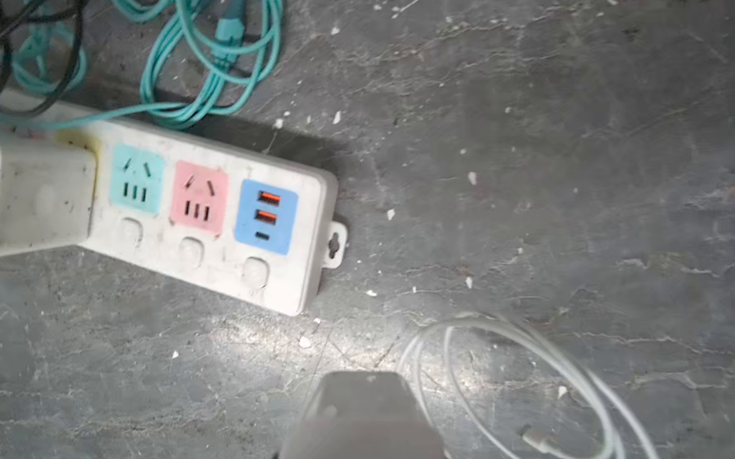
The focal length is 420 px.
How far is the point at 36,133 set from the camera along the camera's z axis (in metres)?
0.256

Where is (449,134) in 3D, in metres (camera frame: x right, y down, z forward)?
(0.045, -0.050, 0.235)

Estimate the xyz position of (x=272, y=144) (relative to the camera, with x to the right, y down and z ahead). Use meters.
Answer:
(-0.059, -0.049, 0.258)

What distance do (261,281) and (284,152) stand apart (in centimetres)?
7.5

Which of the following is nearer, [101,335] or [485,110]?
[485,110]

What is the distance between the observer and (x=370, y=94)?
0.791 ft

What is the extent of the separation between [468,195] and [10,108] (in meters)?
0.284

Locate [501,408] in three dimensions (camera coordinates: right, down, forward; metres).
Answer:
(0.080, 0.101, 0.249)

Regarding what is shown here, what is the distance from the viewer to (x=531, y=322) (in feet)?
0.786

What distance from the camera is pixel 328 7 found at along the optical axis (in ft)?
0.787

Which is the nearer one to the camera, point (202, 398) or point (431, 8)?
point (431, 8)

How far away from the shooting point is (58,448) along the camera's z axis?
12.88 inches

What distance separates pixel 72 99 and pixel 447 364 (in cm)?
29.6

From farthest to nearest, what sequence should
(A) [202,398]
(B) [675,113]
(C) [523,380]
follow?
(A) [202,398] → (C) [523,380] → (B) [675,113]

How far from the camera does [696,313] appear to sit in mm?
221

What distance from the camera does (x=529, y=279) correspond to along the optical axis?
0.775ft

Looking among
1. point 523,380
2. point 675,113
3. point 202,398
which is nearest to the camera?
point 675,113

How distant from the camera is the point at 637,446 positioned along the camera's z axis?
23.6cm

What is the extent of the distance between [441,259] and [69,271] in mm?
267

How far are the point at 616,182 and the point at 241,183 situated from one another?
202 millimetres

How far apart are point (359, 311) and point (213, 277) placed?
8.9 centimetres

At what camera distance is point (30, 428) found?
0.331 meters

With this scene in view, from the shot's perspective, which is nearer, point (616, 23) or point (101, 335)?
point (616, 23)
